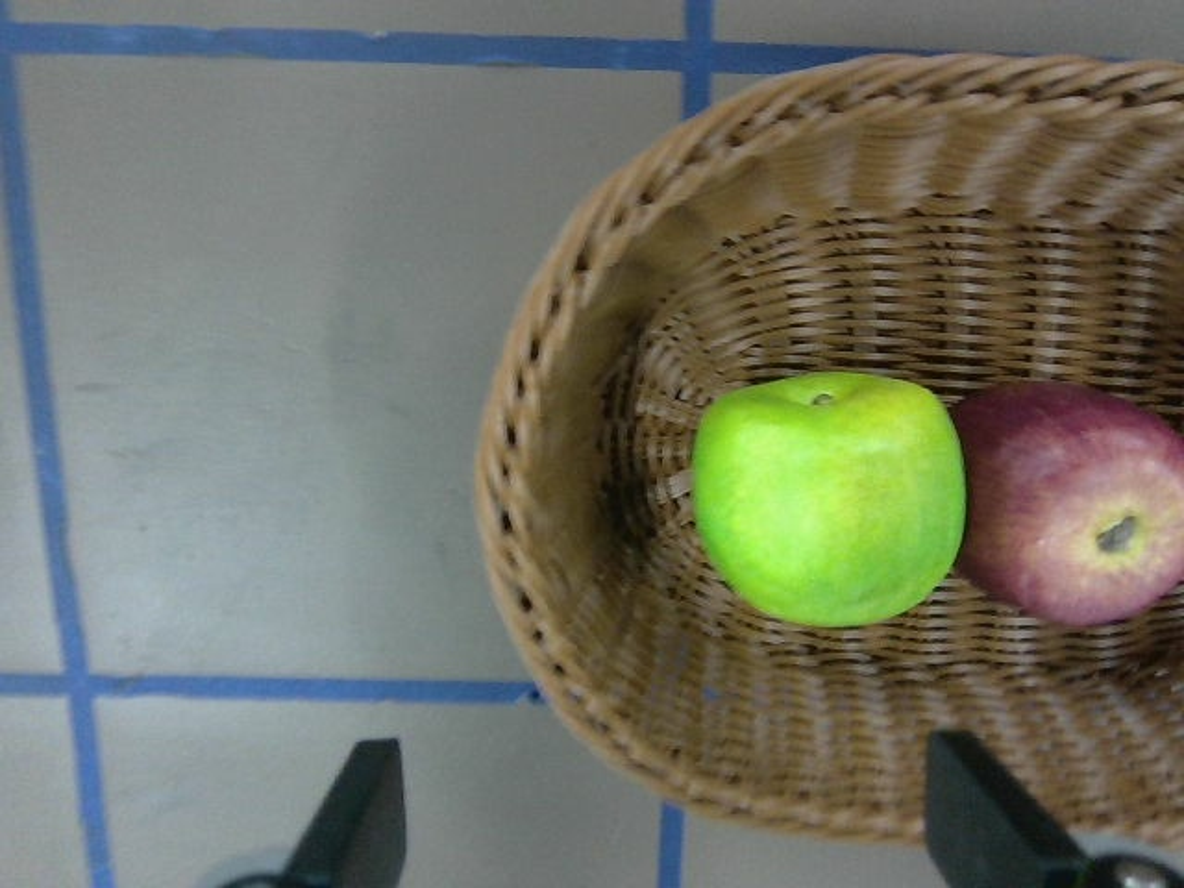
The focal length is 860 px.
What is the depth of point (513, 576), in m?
0.254
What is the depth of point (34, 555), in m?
0.324
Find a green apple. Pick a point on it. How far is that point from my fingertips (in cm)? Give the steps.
Where the fingertips would meet: at (659, 756), depth ≈ 16.0 cm
Green apple: at (827, 494), depth ≈ 23.4 cm
Forward = object depth - fingertip depth = 23.4 - 16.0 = 7.4 cm
Right of the fingertips ≈ 5.2 cm
Down from the fingertips ≈ -4.5 cm
Distance = sqrt(forward^2 + right^2 + down^2) = sqrt(7.4^2 + 5.2^2 + (-4.5)^2) = 10.1 cm
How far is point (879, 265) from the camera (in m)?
0.289
